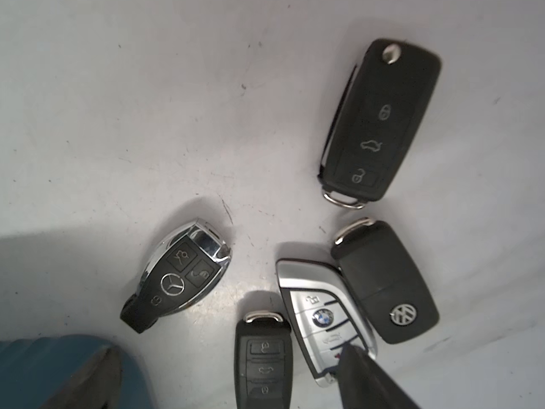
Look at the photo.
Toward which side of the picture must the car key at (390, 85) be pushed to come into line with the gripper? -> left
To come in line with the gripper, should the BMW key at (331, 324) be moved right or left in this photo? -> left
On the screen, to get to the BMW key at (331, 324), which vertical direction does the car key at (390, 85) need to take? -> down
Does a 80mm forward stroke of the gripper leave the fingertips short of the BMW key at (331, 324)? Write 1 for yes and 0 for no. -> 0
